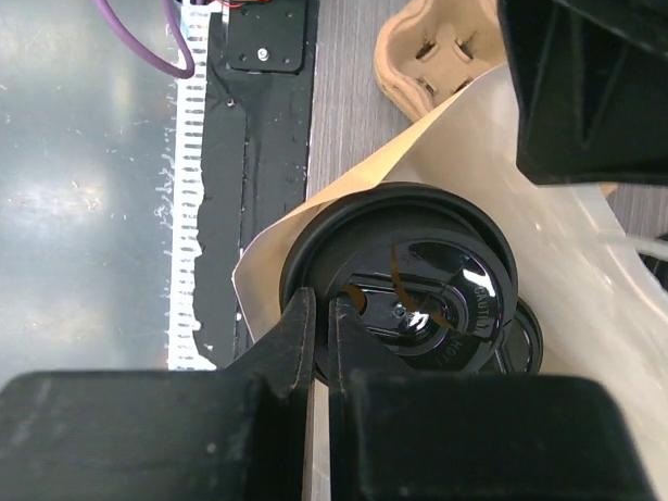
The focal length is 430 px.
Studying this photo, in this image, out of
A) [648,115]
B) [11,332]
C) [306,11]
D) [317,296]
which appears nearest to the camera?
[648,115]

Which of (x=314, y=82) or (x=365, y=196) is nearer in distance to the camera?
(x=365, y=196)

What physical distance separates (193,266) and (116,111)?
16.8cm

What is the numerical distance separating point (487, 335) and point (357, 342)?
0.077m

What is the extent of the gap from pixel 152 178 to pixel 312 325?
35.5 centimetres

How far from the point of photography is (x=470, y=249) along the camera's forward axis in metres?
0.140

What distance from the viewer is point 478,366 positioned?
155 mm

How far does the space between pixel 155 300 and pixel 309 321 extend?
1.167 feet

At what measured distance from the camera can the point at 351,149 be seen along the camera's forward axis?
39.7cm

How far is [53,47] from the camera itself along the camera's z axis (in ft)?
1.327

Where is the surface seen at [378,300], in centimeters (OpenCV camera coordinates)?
(1.6, 1.7, 14.9)

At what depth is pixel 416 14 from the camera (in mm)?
323

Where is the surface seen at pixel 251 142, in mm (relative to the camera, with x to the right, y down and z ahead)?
(-78, -102, 402)

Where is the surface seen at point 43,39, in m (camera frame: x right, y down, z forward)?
(-0.281, -0.204, 0.404)

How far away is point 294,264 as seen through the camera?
0.477ft

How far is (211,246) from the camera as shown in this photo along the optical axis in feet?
1.358

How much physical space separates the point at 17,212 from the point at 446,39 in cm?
44.2

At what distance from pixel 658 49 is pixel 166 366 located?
45.1cm

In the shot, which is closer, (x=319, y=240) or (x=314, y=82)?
(x=319, y=240)

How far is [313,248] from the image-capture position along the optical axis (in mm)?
145

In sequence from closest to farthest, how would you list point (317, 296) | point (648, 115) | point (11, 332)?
point (648, 115), point (317, 296), point (11, 332)

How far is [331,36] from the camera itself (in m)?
0.388

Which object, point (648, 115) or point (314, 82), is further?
point (314, 82)
